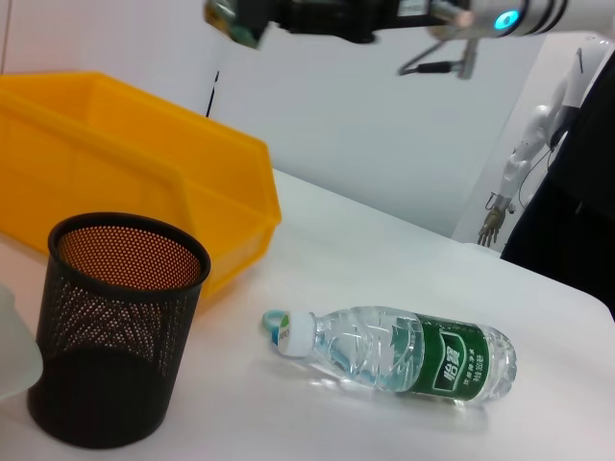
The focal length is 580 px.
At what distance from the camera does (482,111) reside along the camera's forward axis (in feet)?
2.591

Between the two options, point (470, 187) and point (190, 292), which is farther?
point (470, 187)

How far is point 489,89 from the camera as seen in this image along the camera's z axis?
0.778m

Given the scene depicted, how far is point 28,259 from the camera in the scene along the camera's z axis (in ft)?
1.498

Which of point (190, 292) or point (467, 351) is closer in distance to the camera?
point (190, 292)

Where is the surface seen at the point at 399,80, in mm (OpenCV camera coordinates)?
(134, -207, 797)

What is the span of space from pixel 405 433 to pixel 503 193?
6.784ft

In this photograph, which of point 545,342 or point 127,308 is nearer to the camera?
point 127,308

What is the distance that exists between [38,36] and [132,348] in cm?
31.9

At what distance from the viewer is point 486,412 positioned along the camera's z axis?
18.10 inches

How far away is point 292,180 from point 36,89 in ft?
1.320

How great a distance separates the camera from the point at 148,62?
0.663m

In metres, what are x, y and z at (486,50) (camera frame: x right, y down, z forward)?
(0.240, -0.236, 0.762)

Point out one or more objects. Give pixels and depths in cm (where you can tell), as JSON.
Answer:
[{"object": "clear bottle", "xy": [403, 351]}, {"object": "black mesh pen holder", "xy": [121, 326]}, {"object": "yellow trash can", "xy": [125, 164], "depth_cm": 40.6}]

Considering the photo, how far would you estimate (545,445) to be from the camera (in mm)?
445

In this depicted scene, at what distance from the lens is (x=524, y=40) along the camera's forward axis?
0.749m

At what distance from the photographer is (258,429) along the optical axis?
0.367 meters

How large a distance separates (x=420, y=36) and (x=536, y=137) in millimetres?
1610
